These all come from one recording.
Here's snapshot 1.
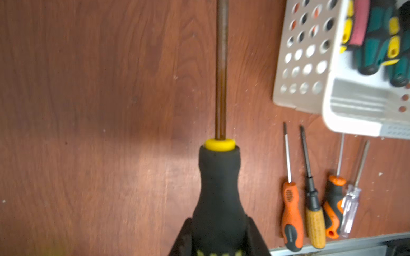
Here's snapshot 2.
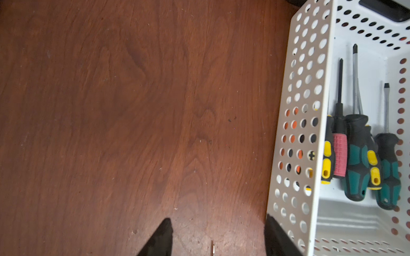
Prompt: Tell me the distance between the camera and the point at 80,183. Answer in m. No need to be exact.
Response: 0.19 m.

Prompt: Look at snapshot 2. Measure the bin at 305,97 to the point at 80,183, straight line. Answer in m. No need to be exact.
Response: 0.24 m.

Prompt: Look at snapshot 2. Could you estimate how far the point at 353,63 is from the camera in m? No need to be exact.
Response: 0.25 m.

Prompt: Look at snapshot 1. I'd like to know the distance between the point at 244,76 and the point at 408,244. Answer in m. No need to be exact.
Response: 0.43 m.

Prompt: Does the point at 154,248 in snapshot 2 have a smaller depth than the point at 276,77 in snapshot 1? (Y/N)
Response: Y.

